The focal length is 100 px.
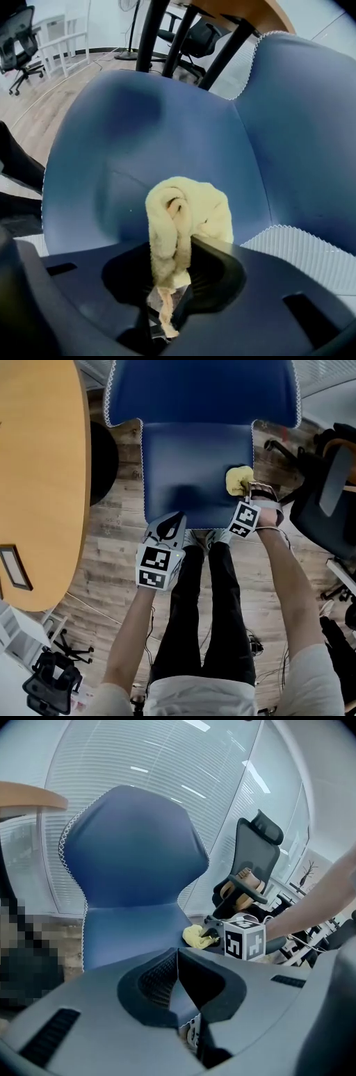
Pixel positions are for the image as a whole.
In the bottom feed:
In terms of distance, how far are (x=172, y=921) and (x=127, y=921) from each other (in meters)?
0.164

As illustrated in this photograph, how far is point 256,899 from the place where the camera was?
13.54 inches

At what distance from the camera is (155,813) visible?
0.797ft

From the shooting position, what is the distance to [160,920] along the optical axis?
378mm

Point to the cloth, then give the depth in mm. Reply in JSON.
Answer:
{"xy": [197, 936], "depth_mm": 325}

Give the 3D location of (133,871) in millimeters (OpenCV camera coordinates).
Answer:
(-132, -79, 290)

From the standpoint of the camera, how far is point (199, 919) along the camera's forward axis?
1.067 meters

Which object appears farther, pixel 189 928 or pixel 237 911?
pixel 237 911

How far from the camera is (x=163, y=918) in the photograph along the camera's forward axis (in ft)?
1.278

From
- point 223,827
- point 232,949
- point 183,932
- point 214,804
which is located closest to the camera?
point 232,949

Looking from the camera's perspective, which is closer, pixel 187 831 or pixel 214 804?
pixel 187 831

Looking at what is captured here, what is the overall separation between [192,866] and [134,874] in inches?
7.84

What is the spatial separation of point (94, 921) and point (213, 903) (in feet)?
2.098

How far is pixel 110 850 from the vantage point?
0.225m

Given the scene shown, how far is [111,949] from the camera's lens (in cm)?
23.6

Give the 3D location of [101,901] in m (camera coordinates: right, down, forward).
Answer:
(-0.248, 0.013, 0.298)

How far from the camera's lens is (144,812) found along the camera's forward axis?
0.227 meters

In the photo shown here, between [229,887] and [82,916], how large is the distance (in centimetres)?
105.2
